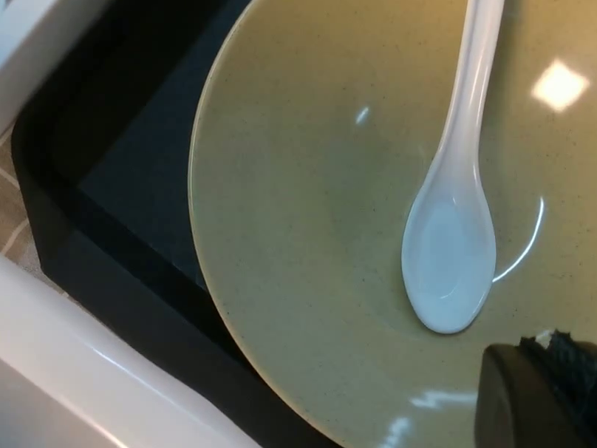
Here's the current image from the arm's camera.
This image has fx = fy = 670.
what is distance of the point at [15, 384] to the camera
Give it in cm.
Approximately 32.5 cm.
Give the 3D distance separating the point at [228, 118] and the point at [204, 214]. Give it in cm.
About 4.0 cm apart.
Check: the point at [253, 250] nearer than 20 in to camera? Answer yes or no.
Yes
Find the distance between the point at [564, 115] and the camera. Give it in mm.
296 mm, roughly.
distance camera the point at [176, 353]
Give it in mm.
297 mm, roughly.
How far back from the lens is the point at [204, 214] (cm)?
It's 24.7 cm away.
